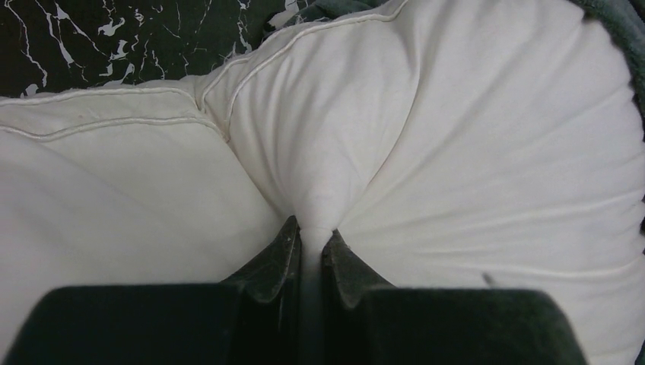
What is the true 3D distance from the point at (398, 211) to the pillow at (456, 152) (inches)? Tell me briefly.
The distance from the point at (398, 211) to the pillow at (456, 152) is 2.1 inches.

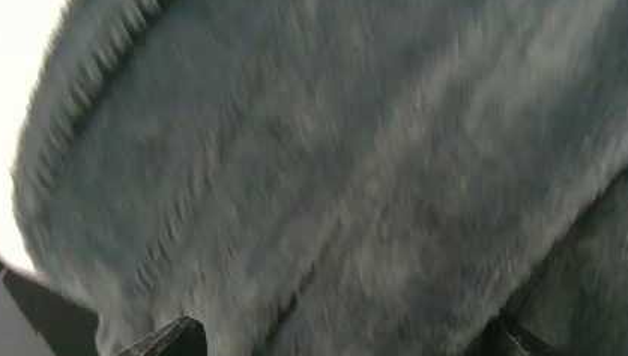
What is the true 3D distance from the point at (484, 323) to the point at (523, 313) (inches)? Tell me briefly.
The distance from the point at (484, 323) to the point at (523, 313) is 0.4 inches.

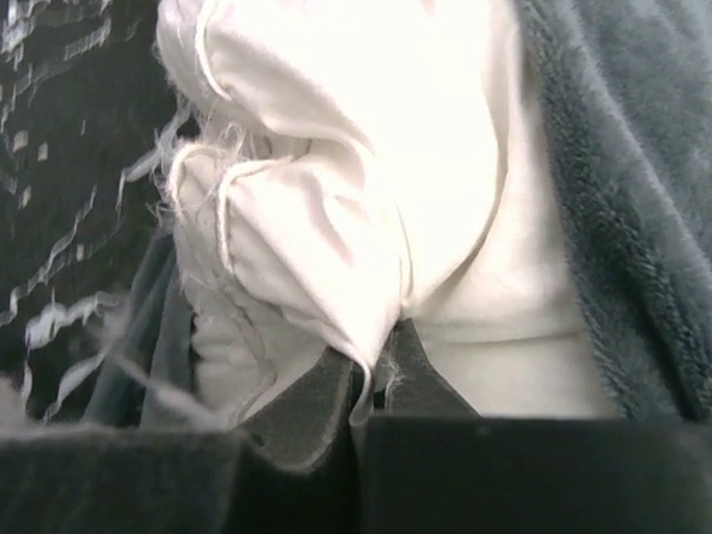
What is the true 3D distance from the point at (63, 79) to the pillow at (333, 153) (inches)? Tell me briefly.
The distance from the point at (63, 79) to the pillow at (333, 153) is 9.6 inches.

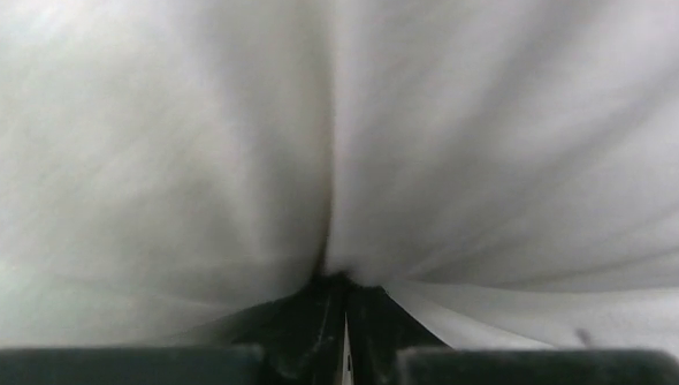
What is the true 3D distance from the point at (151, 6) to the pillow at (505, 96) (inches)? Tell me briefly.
The distance from the point at (151, 6) to the pillow at (505, 96) is 2.8 inches.

